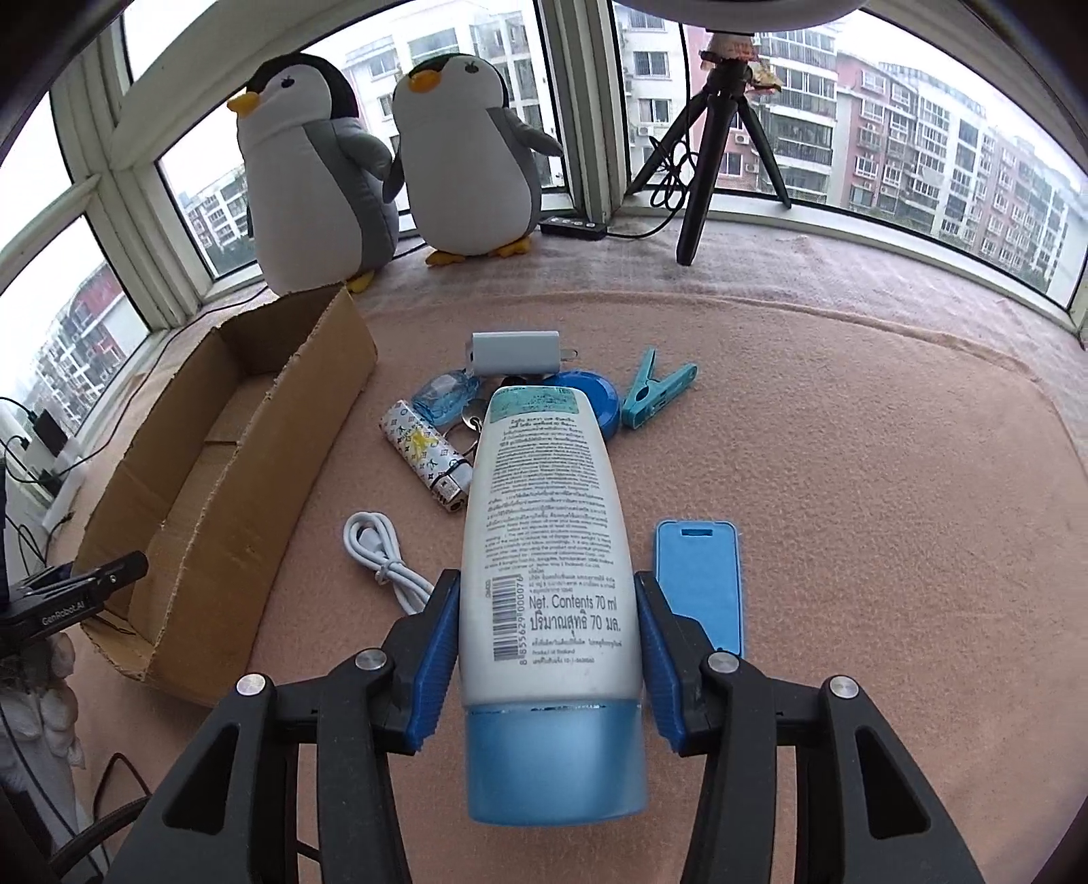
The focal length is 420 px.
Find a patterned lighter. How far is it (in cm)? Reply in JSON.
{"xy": [428, 452], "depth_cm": 21.0}
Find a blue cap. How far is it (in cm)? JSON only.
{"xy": [553, 762], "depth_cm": 7.4}
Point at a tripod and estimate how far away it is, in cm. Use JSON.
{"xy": [712, 148], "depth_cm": 24.5}
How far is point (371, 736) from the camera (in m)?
0.056
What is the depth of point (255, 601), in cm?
16.9
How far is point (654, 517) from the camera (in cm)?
18.4
